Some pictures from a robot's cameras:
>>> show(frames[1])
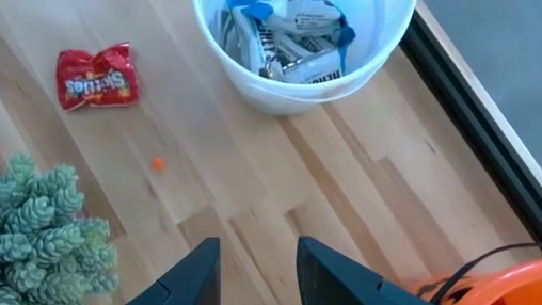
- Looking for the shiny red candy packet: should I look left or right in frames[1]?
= left
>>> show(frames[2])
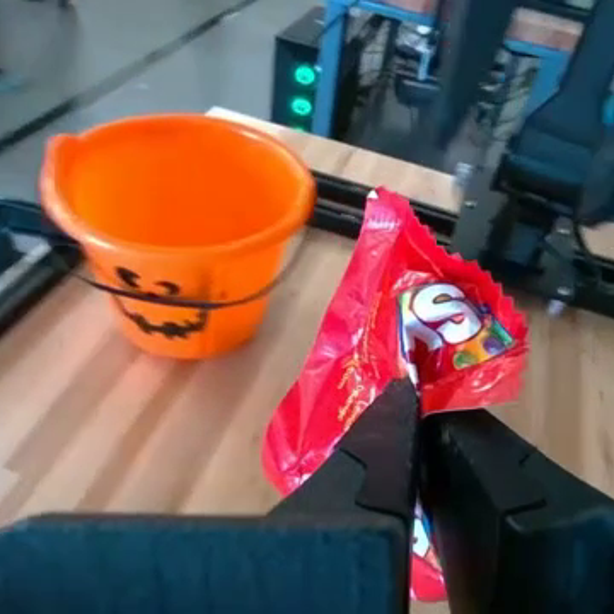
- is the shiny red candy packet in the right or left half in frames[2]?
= right
